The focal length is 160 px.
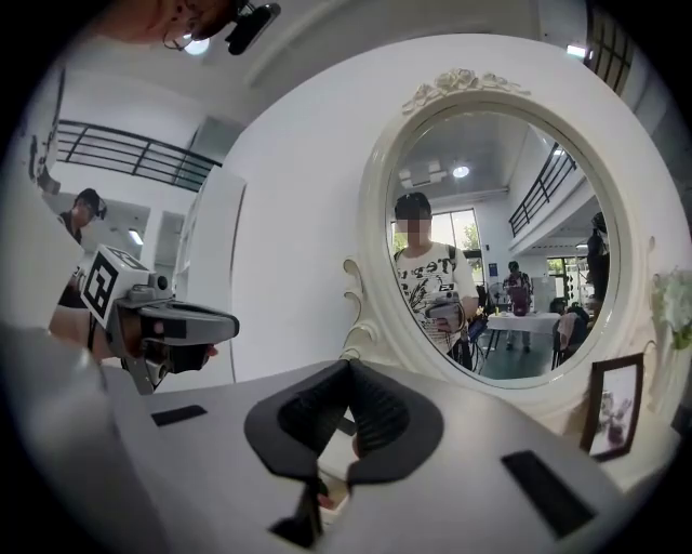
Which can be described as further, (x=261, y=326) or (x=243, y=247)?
(x=243, y=247)

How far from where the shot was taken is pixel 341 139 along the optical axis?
1.521ft

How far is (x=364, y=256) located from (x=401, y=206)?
0.126 meters

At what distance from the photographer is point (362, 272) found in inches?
11.63

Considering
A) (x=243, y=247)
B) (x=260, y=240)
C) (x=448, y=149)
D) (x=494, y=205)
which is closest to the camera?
(x=494, y=205)

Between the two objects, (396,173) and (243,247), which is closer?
(396,173)

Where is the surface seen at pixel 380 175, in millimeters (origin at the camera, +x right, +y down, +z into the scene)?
(62, -205, 290)

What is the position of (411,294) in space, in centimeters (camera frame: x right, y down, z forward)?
(10.5, 2.7, 26.4)

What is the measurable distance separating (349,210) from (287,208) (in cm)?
32.0

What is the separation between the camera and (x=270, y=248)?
2.044ft

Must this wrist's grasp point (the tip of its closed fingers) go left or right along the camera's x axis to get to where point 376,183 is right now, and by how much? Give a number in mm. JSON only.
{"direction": "right", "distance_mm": 62}

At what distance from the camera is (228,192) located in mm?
870

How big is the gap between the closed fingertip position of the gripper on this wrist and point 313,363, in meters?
0.389

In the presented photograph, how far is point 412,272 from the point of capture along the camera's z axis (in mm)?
271

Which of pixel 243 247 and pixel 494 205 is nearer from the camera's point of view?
pixel 494 205

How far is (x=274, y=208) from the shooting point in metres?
0.651

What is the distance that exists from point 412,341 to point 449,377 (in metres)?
0.079

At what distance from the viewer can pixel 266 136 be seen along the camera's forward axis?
3.129 ft

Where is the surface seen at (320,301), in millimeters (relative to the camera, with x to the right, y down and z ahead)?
(-76, 61, 436)

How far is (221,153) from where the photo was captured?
244.5 centimetres

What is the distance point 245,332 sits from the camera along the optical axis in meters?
0.714

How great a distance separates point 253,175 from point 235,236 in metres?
0.435

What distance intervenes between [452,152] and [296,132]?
80.6cm

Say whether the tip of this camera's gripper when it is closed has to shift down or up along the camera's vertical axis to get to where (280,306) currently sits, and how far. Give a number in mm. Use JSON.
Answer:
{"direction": "down", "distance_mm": 45}

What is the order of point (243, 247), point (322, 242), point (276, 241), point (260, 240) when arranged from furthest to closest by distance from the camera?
point (243, 247)
point (260, 240)
point (276, 241)
point (322, 242)

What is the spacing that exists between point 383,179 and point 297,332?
46.9 centimetres

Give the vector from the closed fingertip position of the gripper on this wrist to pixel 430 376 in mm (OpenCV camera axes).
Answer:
(132, 95, 106)
